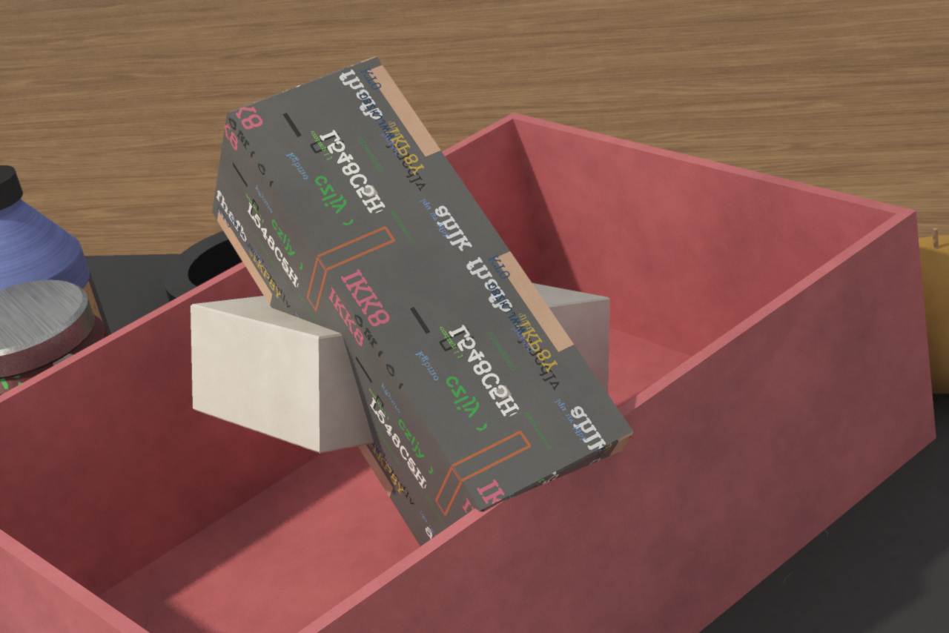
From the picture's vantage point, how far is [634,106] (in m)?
2.82

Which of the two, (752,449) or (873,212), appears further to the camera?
(873,212)

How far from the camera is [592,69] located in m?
2.99

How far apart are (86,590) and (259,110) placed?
0.20 meters

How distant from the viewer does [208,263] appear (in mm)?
1131

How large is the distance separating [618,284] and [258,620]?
274 mm

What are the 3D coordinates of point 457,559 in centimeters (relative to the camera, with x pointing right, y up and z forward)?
(-0.6, -8.7, 65.0)

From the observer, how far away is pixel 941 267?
84.0cm

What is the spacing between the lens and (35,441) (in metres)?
0.82

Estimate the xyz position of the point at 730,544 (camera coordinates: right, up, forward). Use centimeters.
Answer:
(10.7, -9.6, 75.8)

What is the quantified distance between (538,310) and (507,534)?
0.09 m

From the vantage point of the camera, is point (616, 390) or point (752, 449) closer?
point (752, 449)

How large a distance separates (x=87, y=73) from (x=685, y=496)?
291.9cm

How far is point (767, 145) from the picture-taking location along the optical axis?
2.60m

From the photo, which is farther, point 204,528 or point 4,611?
point 204,528

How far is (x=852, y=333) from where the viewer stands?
2.557ft

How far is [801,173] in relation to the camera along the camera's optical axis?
2.50 meters
